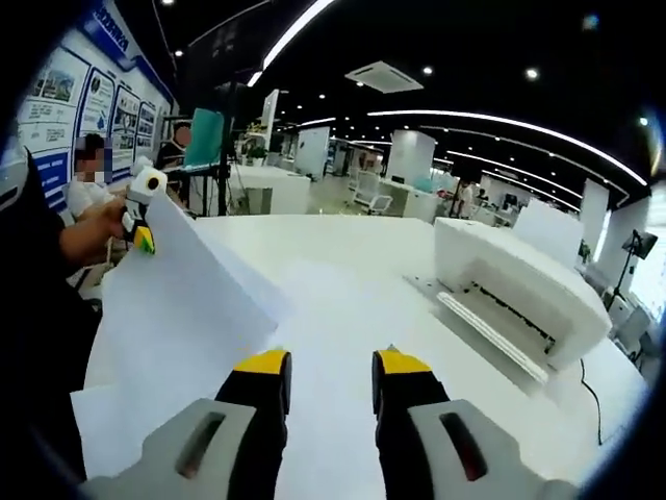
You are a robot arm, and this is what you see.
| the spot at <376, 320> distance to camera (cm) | 32 |
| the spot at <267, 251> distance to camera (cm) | 47 |
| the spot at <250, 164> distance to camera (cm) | 297 |
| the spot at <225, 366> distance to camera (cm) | 19 |
